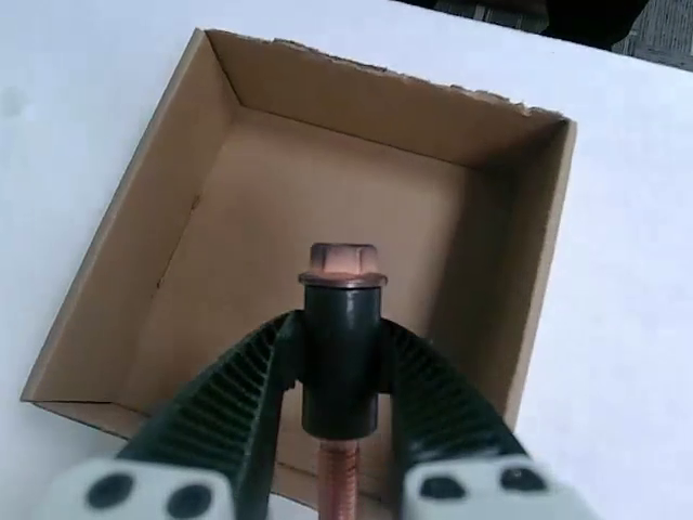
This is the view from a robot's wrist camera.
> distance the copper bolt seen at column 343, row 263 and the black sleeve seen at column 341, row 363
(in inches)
Roughly 1 inch in a straight line.
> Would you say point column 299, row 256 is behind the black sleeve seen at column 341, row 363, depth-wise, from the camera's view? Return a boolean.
true
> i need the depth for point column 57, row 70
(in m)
Roughly 0.25 metres.
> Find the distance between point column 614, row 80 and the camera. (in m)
Its depth is about 0.24 metres.
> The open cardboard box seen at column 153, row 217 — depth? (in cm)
It's roughly 20 centimetres from the lens.
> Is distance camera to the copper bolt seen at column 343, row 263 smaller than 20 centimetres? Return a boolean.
true
